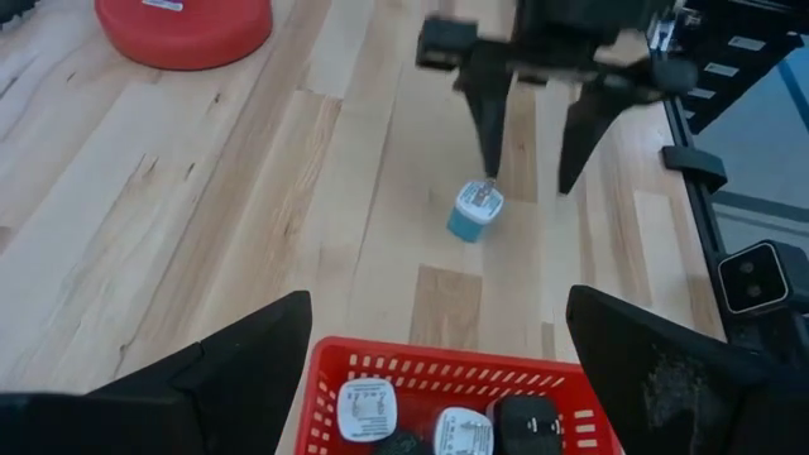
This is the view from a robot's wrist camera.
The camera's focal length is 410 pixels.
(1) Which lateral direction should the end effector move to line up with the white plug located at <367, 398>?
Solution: left
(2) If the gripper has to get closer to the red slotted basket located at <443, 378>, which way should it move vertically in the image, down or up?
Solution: down
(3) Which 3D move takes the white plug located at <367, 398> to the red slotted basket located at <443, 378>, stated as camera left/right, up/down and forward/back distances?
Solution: right by 4.0 centimeters / up by 0.5 centimeters / forward by 1.5 centimeters
